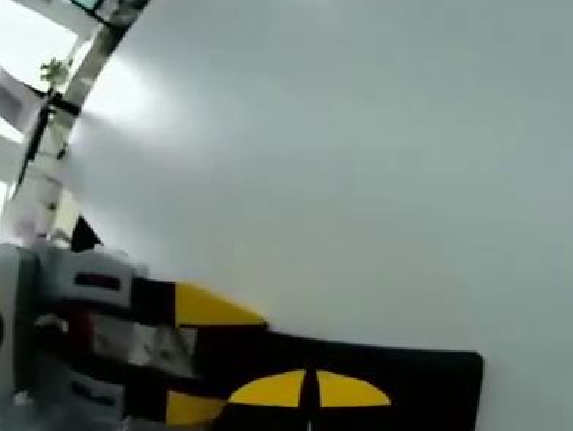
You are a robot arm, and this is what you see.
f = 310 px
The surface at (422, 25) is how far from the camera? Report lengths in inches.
approximately 6.2 in

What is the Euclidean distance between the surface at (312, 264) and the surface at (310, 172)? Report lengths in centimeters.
approximately 5.2 cm

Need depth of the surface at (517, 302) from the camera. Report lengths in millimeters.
approximately 97 mm

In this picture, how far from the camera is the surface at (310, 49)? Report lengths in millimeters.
approximately 209 mm

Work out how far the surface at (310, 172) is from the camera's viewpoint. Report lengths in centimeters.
approximately 17.6 cm

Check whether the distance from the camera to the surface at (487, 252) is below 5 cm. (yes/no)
no

